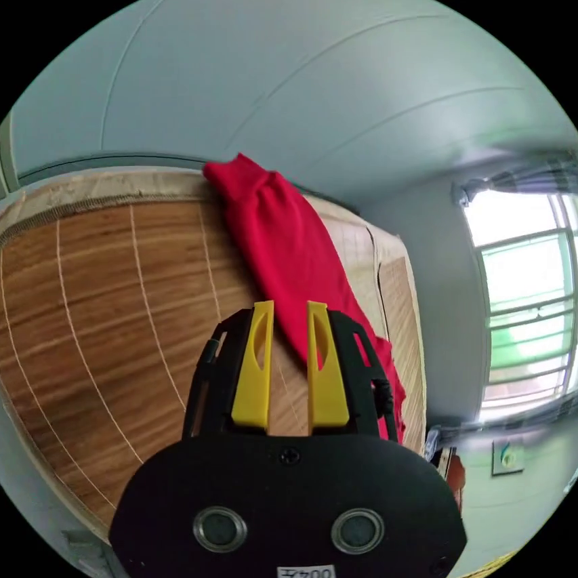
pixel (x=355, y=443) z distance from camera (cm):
4.4
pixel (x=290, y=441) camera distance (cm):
4.5
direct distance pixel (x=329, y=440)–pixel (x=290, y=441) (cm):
1.2
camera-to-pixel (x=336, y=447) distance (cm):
4.3
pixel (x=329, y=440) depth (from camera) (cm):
4.5
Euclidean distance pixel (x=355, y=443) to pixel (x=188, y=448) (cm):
5.1
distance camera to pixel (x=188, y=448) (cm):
4.0
